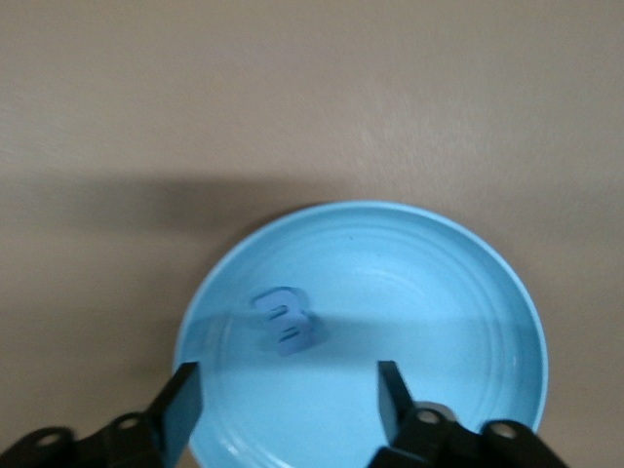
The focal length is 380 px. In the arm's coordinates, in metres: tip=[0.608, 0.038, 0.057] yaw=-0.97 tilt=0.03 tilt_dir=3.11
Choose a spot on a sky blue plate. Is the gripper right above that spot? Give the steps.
Sky blue plate: pixel (391, 282)
Spot straight below the gripper: (295, 330)
Error right in the picture ≈ 0.055 m
Error up in the picture ≈ 0.025 m
Picture right, in the arm's axes = (cos(yaw), sin(yaw)) = (cos(-0.97), sin(-0.97)) = (0.565, -0.825)
Picture up, in the arm's axes = (-sin(yaw), cos(yaw)) = (0.825, 0.565)
Move = error right * picture right + error up * picture up = 0.055 * (0.565, -0.825) + 0.025 * (0.825, 0.565) = (0.052, -0.031) m
New position = tip + move = (0.608, 0.038) + (0.052, -0.031) = (0.660, 0.007) m
Distance to move = sqrt(0.052^2 + (-0.031)^2) = 0.061 m
Lined up (within 0.02 m)? 0.061 >= 0.02, so no
